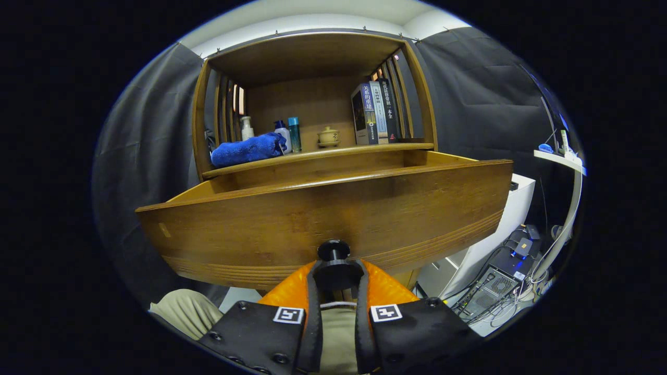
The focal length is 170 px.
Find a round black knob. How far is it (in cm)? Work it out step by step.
Position in the image: (334, 249)
Opposite edges: (317, 251), (349, 248)
Size in the image = sqrt((349 - 317)^2 + (251 - 248)^2) = 32 px
Physical size ≈ 2.7 cm
Distance = focal length * physical size / size in the image = 170 * 2.7 / 32 = 14.3 cm
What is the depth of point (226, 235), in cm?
13.0
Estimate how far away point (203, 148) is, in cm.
27.6
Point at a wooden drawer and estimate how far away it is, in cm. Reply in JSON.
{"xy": [408, 202], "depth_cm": 13.9}
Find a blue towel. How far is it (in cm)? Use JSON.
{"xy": [260, 147], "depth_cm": 31.0}
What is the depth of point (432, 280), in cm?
53.6
